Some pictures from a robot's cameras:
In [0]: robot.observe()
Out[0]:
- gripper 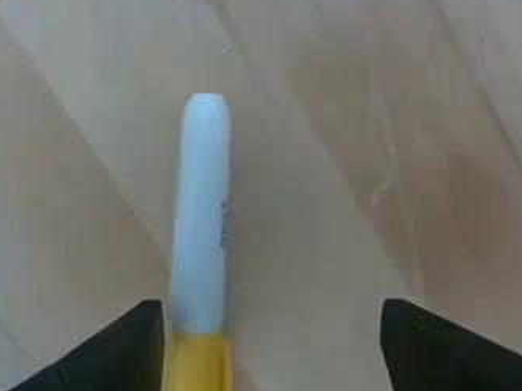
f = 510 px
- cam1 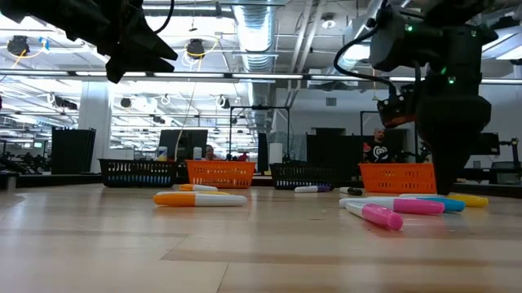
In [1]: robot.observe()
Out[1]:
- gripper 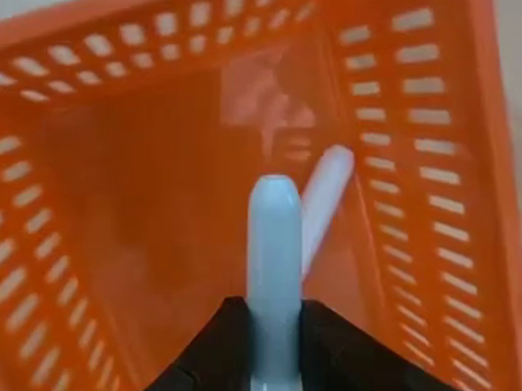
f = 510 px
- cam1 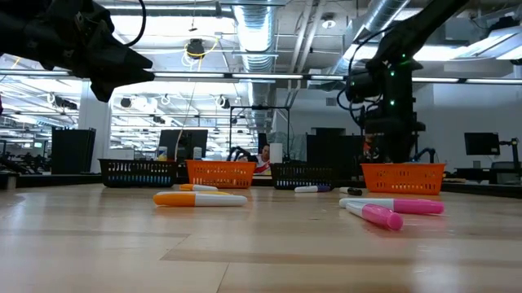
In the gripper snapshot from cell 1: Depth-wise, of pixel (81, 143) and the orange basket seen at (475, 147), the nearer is the orange basket seen at (475, 147).
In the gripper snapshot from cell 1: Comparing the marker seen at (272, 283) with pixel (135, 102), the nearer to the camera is the marker seen at (272, 283).
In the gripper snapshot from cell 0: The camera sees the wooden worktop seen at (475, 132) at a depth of 112 millimeters.
